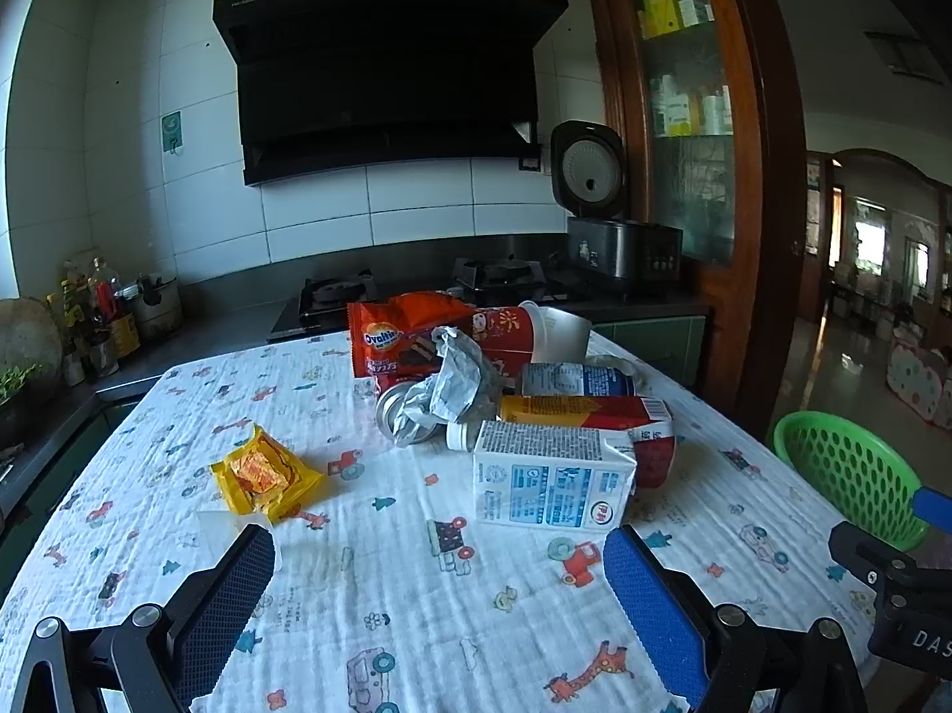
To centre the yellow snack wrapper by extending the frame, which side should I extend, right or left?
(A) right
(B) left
B
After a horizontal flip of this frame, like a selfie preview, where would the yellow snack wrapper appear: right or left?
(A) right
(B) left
A
